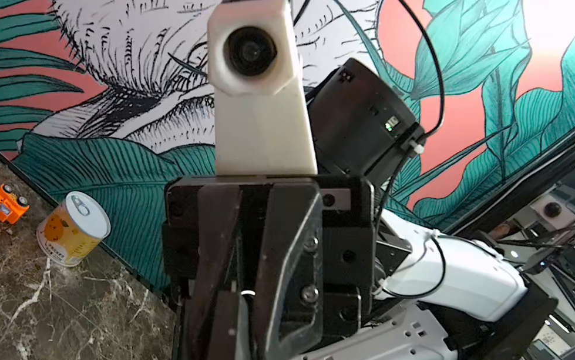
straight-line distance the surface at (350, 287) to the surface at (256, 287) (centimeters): 7.6
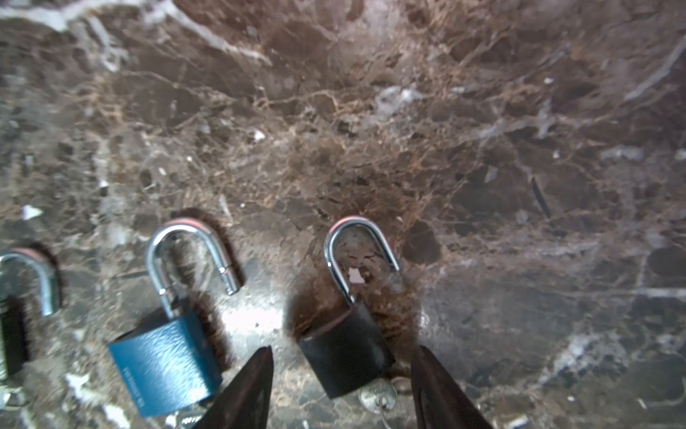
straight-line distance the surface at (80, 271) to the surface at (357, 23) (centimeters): 15.8
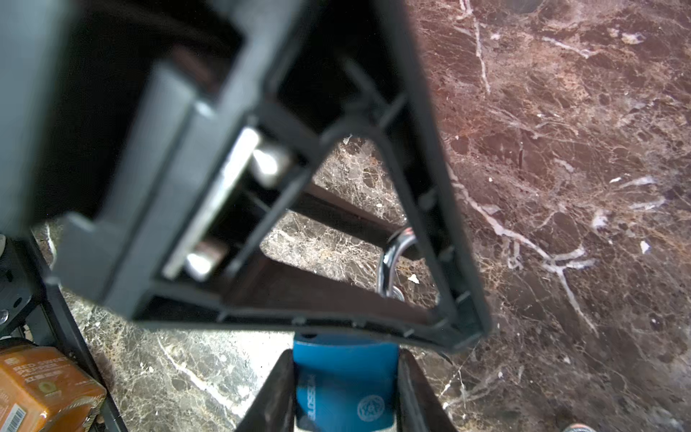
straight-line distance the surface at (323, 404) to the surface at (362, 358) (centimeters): 2.0
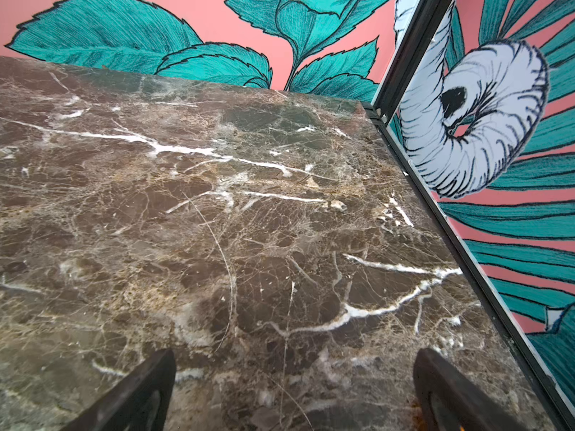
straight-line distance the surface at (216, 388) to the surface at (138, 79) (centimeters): 34.8
